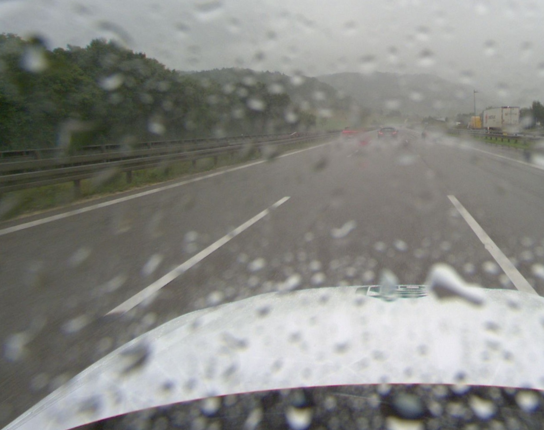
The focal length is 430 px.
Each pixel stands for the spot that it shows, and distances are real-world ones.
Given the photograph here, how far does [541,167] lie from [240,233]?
1140cm

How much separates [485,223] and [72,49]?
2263 inches

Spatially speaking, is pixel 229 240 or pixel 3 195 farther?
pixel 3 195

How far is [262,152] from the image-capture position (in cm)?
2445

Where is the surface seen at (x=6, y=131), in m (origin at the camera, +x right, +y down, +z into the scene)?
(-19.96, -6.97, 39.58)

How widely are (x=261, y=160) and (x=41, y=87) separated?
3161 centimetres

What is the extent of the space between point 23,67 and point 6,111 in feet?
17.3

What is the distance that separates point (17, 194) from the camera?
1091 centimetres

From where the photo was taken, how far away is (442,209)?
7.10 metres

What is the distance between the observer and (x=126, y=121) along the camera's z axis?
53.5 metres

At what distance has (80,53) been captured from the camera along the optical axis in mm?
52549

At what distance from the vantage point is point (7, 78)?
39.9 meters

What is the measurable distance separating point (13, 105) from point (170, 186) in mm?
33928

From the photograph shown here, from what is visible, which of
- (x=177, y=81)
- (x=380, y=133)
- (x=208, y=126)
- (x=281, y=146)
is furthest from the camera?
(x=208, y=126)

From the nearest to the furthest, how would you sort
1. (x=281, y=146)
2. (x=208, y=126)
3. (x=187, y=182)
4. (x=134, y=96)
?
(x=187, y=182) → (x=281, y=146) → (x=134, y=96) → (x=208, y=126)

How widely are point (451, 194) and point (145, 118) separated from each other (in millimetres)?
54462

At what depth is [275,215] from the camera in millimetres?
7815

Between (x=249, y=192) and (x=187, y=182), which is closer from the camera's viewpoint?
(x=249, y=192)

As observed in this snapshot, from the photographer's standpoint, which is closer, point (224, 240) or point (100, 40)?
point (224, 240)

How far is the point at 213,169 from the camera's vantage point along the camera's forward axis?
17.4 meters

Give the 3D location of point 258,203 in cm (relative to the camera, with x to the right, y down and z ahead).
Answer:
(-19, -26, 919)

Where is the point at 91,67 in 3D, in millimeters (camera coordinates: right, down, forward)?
(-19036, -16289, 51414)

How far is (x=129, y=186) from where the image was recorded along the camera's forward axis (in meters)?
12.9
